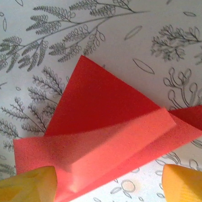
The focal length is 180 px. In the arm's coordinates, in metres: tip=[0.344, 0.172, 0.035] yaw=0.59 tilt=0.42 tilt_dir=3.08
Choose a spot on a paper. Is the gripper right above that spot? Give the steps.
Paper: at (106, 129)
Where the gripper would land: (119, 158)
Error right in the image ≈ -0.008 m
Error up in the image ≈ 0.019 m
Image right, in the arm's axes = (cos(yaw), sin(yaw)) = (cos(0.59), sin(0.59)) = (0.831, 0.556)
Image up, in the arm's axes = (-sin(yaw), cos(yaw)) = (-0.556, 0.831)
Move = error right × image right + error up × image up = -0.008 × (0.831, 0.556) + 0.019 × (-0.556, 0.831) = (-0.017, 0.011) m
Target = tip + move = (0.344, 0.172) + (-0.017, 0.011) = (0.327, 0.183) m
Distance to move = √((-0.017)² + 0.011²) = 0.02025 m
Lined up (within 0.02 m)? 0.02025 ≥ 0.02, so no
